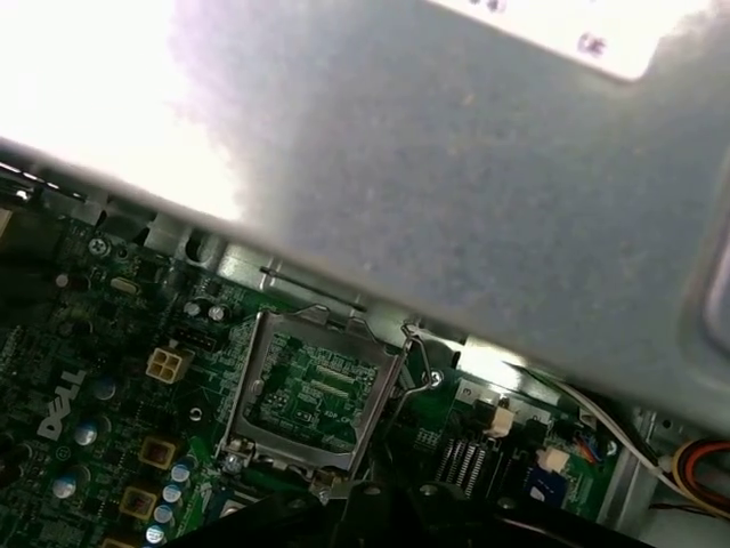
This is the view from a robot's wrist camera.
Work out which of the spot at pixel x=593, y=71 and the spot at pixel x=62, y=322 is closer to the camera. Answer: spot at pixel x=593, y=71
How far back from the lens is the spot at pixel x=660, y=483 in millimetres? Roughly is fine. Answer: 186
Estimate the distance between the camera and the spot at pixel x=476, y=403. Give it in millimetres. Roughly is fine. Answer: 159
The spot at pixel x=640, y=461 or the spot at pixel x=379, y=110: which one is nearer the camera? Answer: spot at pixel x=379, y=110
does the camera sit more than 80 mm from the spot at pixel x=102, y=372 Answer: yep
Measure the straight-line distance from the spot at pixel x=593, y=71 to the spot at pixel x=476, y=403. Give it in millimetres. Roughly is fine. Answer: 143
